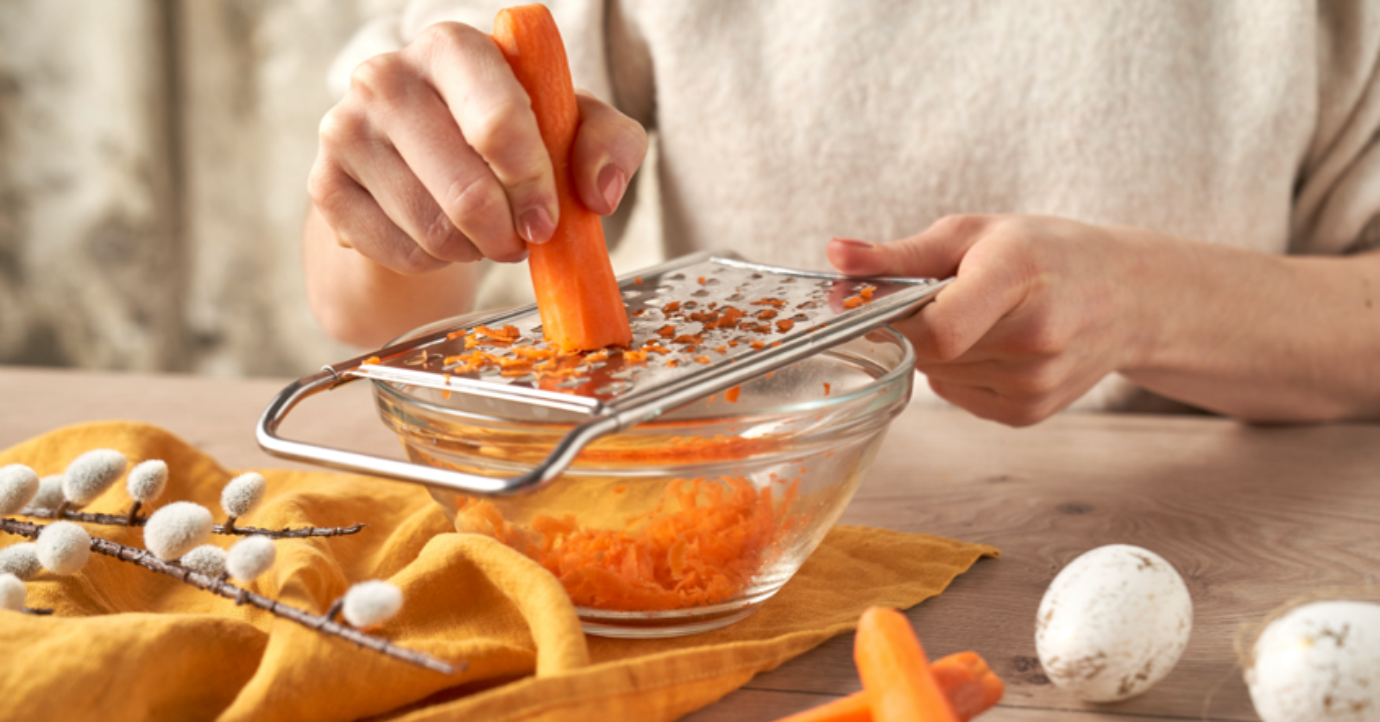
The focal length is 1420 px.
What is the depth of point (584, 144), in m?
0.48
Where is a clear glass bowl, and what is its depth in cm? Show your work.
Position in the image: (672, 486)
Edge pixels: (442, 506), (872, 457)
Size in the image = sqrt((872 - 442)**2 + (506 - 457)**2) = 433 px
True size ~ 13.8 cm
Depth = focal length * true size / size in the image = 1420 * 13.8 / 433 = 45.3 cm
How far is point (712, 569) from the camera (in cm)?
45.7
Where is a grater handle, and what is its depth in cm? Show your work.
Position in the image: (411, 468)
Edge pixels: (258, 429), (616, 429)
Size in the image = 616 - 258 = 358 px
True size ~ 9.8 cm
Depth = focal length * true size / size in the image = 1420 * 9.8 / 358 = 38.9 cm
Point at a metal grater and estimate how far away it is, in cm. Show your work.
Position in the image: (619, 375)
Edge pixels: (258, 439), (947, 282)
Size in the image = sqrt((947 - 258)**2 + (439 - 282)**2) = 707 px
True size ~ 23.0 cm
Depth = focal length * true size / size in the image = 1420 * 23.0 / 707 = 46.2 cm
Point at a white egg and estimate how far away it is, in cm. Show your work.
Position in the image: (1113, 623)
Edge pixels: (1053, 682), (1172, 566)
Size in the image = sqrt((1172 - 1053)**2 + (682 - 566)**2) = 166 px
True size ~ 4.8 cm
Depth = focal length * true size / size in the image = 1420 * 4.8 / 166 = 41.1 cm
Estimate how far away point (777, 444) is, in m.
0.44
